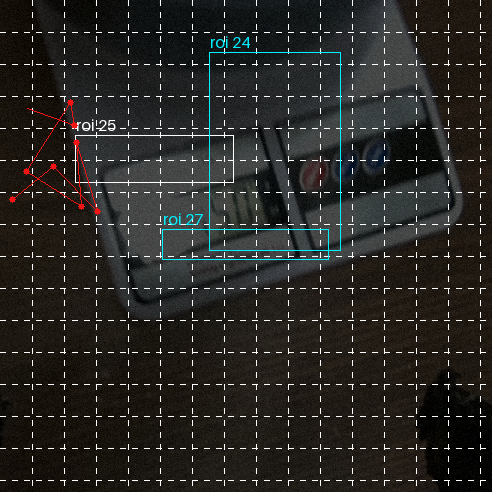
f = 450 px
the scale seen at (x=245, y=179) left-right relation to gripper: right
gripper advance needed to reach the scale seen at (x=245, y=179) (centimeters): 10
